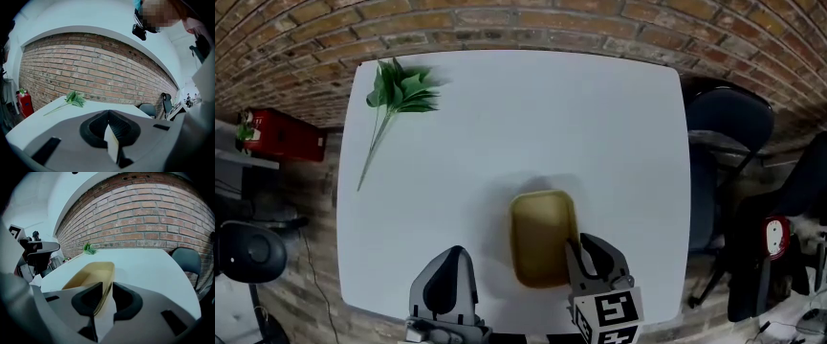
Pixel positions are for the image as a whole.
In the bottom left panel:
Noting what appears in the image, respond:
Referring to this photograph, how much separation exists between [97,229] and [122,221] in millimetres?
254

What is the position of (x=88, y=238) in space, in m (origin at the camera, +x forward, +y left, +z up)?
(0.576, 0.229, 0.234)

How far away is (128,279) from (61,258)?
229.3cm

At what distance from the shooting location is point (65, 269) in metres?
0.302

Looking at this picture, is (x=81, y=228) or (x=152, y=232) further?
(x=81, y=228)

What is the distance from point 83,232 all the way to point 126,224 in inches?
19.98

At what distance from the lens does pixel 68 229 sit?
71.4 centimetres

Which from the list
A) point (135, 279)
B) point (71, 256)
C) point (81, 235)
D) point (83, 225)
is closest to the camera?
point (135, 279)

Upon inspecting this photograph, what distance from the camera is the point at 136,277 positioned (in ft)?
0.504

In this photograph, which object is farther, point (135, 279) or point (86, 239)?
point (86, 239)

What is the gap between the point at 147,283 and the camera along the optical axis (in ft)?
0.405

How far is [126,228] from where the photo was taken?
1.130 ft

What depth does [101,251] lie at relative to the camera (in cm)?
46.0

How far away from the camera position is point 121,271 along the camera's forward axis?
0.660 feet

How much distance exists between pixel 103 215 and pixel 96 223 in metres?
0.109

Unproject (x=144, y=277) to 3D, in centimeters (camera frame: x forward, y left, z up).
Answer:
(14.6, -12.8, -6.9)

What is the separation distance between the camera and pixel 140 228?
295 mm
